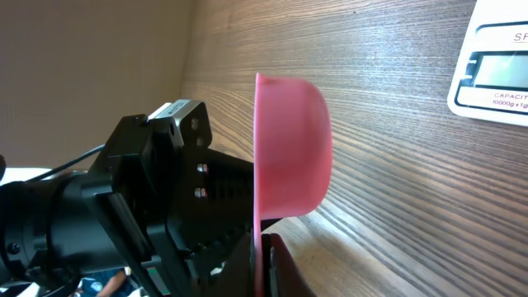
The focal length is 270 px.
What horizontal-and-vertical displacement aligns the gripper with the pink scoop?
A) right by 1 cm; down by 3 cm
B) right by 1 cm; up by 3 cm
B)
fingertips—the scale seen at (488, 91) distance?
A) 11 cm
B) 6 cm
C) 34 cm
D) 19 cm
D)
